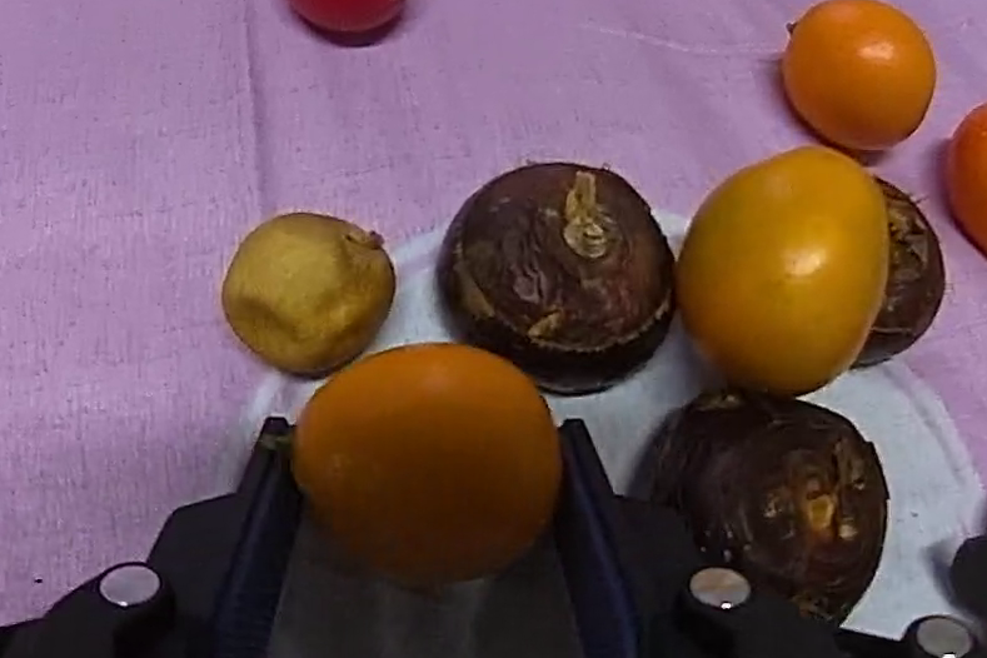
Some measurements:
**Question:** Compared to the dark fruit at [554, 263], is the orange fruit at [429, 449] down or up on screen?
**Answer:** down

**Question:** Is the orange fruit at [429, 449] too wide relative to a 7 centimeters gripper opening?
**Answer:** no

